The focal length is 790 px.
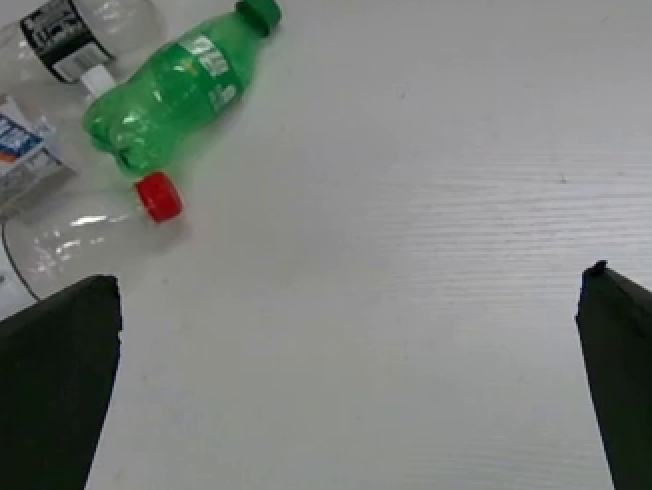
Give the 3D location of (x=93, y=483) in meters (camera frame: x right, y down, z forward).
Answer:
(-0.141, 0.144, 0.502)

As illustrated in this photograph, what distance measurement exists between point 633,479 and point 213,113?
0.446 meters

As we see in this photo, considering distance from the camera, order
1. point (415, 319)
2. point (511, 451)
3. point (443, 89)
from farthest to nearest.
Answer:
1. point (443, 89)
2. point (415, 319)
3. point (511, 451)

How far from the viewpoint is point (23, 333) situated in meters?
0.114

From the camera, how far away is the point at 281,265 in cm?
51.9

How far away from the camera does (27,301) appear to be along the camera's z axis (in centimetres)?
49.5

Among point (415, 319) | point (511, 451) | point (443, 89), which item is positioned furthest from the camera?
point (443, 89)

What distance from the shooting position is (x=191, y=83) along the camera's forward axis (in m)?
0.512

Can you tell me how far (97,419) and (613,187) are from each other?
422 mm

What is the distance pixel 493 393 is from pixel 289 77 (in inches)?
10.10

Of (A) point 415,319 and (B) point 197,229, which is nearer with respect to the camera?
(A) point 415,319

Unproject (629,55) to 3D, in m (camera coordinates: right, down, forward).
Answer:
(0.206, -0.129, 0.517)

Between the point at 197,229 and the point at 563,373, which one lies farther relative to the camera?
the point at 197,229

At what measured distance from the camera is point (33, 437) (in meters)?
0.116

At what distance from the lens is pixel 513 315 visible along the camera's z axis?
483 mm

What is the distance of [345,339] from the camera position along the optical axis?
498 mm

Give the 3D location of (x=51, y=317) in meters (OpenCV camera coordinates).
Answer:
(-0.041, 0.011, 0.122)

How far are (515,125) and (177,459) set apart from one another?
0.301 m

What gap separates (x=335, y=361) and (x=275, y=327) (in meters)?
0.045

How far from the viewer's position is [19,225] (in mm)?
503

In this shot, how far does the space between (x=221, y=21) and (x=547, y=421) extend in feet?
1.098

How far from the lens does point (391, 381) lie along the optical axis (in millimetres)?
486

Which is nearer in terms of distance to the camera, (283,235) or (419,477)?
(419,477)
